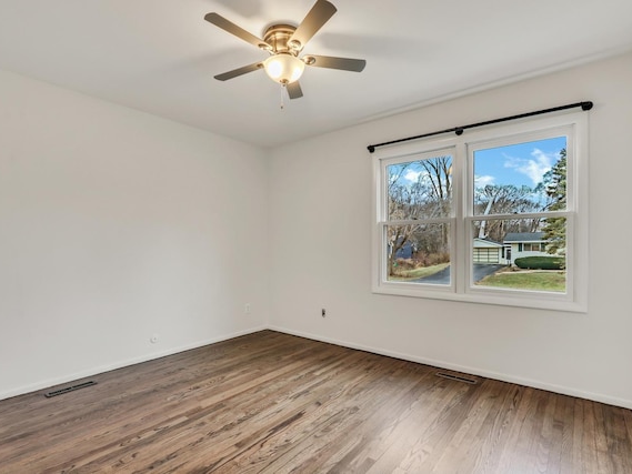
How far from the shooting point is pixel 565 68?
2.69 metres

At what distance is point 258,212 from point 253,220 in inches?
5.6

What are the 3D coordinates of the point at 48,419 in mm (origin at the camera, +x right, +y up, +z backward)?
(-1907, -1300, -2450)

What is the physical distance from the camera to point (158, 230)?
3780 millimetres

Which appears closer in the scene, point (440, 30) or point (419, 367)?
point (440, 30)

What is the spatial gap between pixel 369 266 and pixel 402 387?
4.61ft

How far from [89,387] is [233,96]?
9.56 ft

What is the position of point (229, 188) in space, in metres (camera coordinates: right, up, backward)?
(-1.14, 0.65, -4.50)

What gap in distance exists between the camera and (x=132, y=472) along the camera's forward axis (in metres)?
1.86

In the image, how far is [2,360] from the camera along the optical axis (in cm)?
276

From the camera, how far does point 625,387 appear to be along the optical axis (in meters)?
2.47

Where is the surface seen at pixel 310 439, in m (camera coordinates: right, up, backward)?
(-0.03, -1.29, -2.17)

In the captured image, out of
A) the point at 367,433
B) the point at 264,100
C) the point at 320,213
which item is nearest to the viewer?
the point at 367,433

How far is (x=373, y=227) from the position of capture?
153 inches

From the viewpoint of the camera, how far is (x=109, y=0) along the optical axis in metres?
1.99

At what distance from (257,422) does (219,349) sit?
5.87ft

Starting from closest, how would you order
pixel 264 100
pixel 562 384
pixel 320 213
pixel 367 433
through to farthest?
pixel 367 433 < pixel 562 384 < pixel 264 100 < pixel 320 213

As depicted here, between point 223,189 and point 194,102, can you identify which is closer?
point 194,102

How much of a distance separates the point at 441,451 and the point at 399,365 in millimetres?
1410

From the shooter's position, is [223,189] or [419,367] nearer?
[419,367]

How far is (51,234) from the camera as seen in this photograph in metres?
3.03

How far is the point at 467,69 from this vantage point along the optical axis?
275 cm

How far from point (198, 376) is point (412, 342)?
2161 mm
